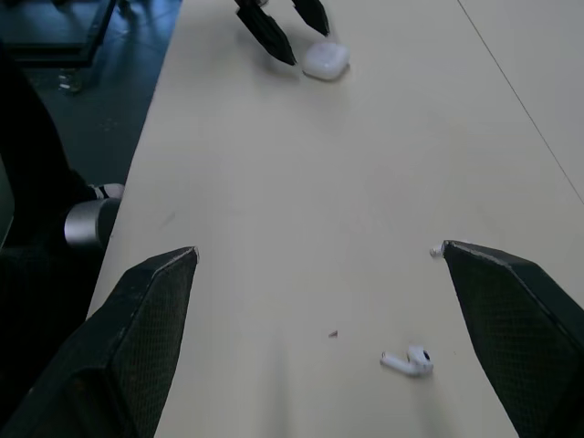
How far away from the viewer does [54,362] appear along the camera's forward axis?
0.057 meters

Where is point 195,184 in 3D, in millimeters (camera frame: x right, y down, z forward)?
(-82, -29, 297)

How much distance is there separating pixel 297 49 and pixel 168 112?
0.545 ft

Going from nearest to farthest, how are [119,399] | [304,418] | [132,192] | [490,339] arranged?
[119,399]
[490,339]
[304,418]
[132,192]

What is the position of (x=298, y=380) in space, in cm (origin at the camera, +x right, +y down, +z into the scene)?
(0.3, 9.5, 21.0)

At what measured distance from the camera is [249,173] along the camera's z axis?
304mm

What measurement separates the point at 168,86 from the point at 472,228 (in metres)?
0.316

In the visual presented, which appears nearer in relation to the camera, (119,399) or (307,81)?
(119,399)

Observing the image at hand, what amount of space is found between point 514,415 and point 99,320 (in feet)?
0.276

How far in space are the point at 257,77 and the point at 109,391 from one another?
0.364 metres

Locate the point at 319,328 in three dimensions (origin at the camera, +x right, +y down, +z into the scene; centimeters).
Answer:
(1.7, 7.0, 22.8)

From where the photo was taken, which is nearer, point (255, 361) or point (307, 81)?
point (255, 361)

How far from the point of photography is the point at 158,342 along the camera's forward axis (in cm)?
7.3

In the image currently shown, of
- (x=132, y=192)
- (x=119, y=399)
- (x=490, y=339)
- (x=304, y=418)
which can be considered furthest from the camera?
(x=132, y=192)

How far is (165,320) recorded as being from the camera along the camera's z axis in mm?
77

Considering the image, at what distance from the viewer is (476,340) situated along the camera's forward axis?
3.41 inches

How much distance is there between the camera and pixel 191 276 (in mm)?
99

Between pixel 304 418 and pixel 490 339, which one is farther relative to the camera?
pixel 304 418

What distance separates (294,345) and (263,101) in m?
0.238

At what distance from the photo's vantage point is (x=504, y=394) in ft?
0.248

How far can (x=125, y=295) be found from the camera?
6.9 centimetres

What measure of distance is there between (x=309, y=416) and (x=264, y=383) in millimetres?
32

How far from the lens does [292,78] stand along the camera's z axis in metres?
0.375
